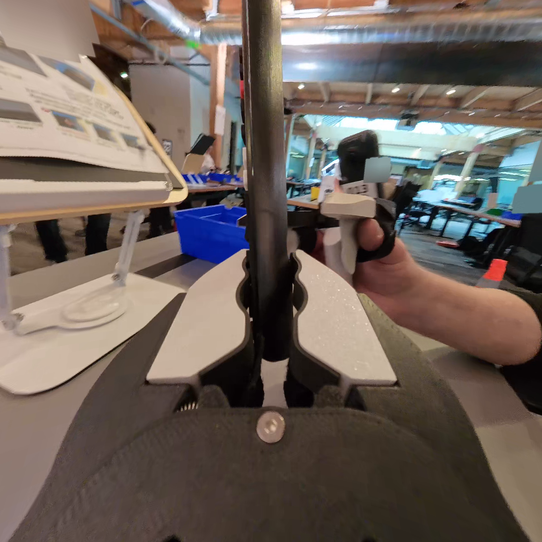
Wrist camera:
> How much distance separates the camera from the spot at column 2, row 126?
About 20.8 centimeters.
> Depth reading at the spot at column 75, row 164?
Its depth is about 24.7 centimeters.
> What's the distance from my viewpoint to the spot at column 471, row 311?
Close to 29.6 centimeters.
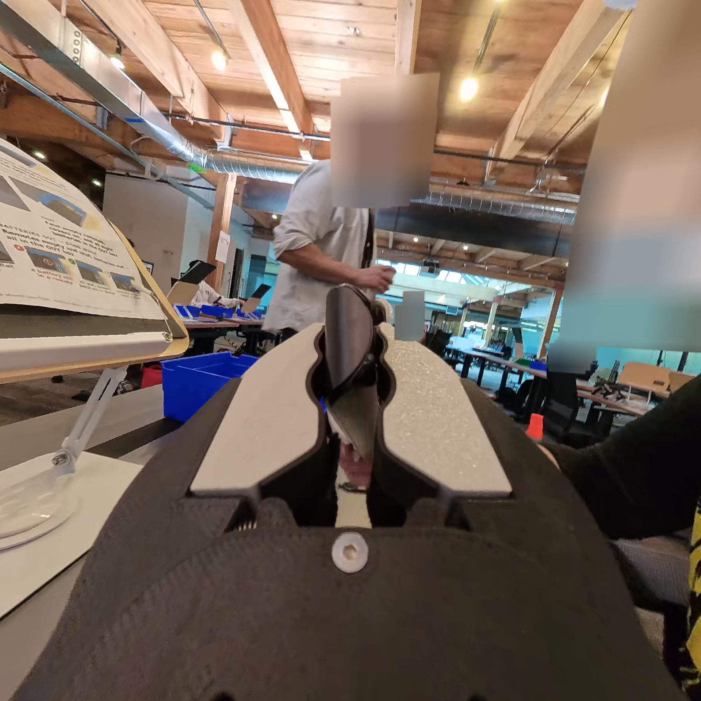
> How much distance separates the camera from the spot at column 218, row 64?
About 302.4 centimeters.
> Depth reading at the spot at column 326, row 62?
Its depth is about 294.9 centimeters.
> What's the distance from my viewpoint to the spot at column 313, row 481?
Close to 7.2 centimeters.
